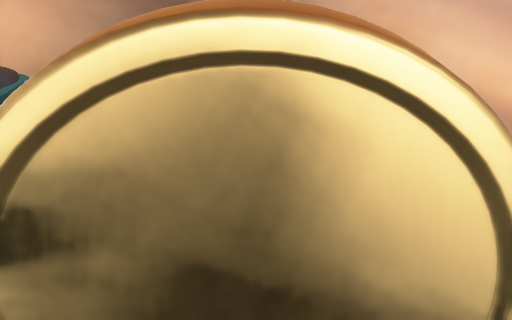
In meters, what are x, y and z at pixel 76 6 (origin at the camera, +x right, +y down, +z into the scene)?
(-0.052, -0.045, 0.141)

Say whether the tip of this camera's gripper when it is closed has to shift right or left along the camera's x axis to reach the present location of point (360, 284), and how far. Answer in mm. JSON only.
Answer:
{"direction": "right", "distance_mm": 25}

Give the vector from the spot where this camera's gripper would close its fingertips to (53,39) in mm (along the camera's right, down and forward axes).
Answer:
(-52, -53, 10)

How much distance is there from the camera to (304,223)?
2.83 inches

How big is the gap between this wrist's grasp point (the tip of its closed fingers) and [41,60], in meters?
0.075

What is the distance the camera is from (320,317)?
3.16 inches

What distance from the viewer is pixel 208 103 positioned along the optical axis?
0.063m

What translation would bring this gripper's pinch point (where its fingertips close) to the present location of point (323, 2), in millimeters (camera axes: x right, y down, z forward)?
(28, -63, 7)

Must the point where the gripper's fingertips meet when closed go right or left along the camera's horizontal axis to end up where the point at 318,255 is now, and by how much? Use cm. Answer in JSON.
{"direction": "right", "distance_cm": 1.8}

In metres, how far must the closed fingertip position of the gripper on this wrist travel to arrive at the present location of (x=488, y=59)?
0.095

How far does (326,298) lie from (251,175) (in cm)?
2.6

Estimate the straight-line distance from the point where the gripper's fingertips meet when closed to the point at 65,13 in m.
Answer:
0.077

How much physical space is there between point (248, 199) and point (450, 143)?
0.095ft

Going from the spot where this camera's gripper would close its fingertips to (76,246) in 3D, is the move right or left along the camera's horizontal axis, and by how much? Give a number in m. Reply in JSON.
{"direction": "left", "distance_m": 0.019}

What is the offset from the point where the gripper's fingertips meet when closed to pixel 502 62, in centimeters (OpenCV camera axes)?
(8.5, -4.7, 1.6)

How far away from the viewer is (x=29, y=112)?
6.1 cm
